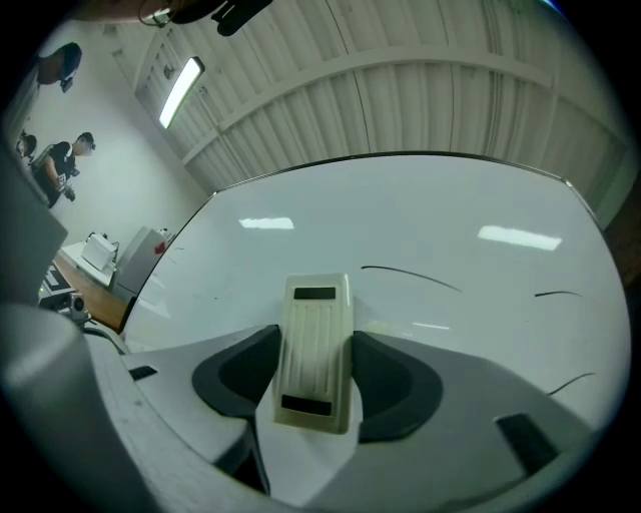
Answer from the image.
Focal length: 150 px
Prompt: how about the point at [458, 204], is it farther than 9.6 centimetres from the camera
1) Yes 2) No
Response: 1

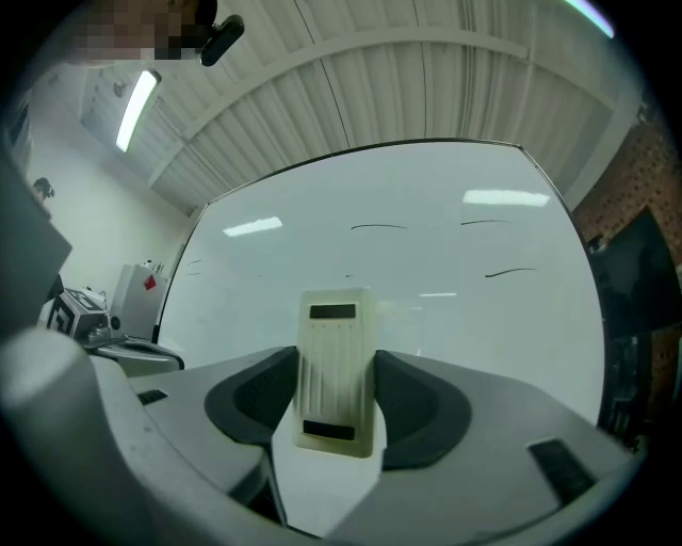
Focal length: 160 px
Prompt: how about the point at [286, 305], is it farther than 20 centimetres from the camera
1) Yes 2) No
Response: 1

